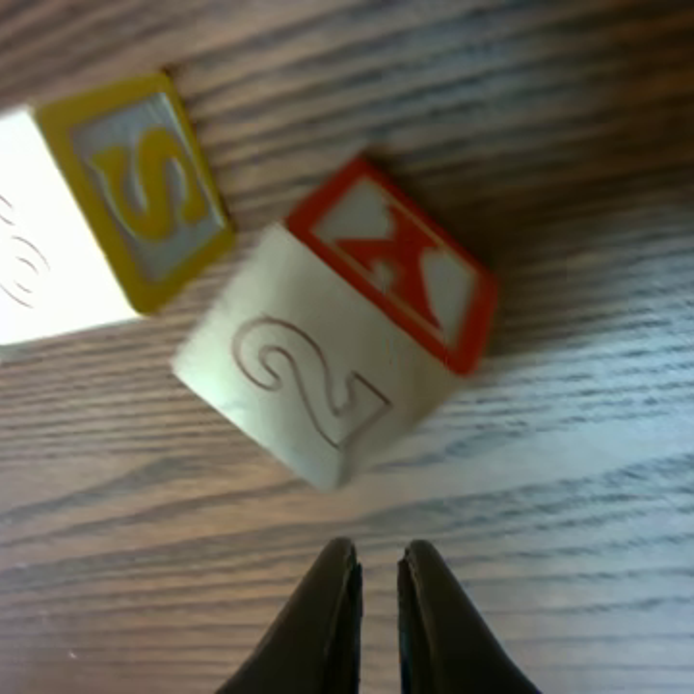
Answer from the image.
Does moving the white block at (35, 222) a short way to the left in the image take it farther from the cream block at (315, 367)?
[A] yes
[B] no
A
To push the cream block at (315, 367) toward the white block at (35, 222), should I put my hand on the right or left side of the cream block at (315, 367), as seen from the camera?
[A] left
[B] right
B
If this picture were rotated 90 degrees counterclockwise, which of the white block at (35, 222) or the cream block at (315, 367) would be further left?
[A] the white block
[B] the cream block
A
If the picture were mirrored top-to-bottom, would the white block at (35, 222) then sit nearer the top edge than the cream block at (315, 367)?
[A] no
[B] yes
A
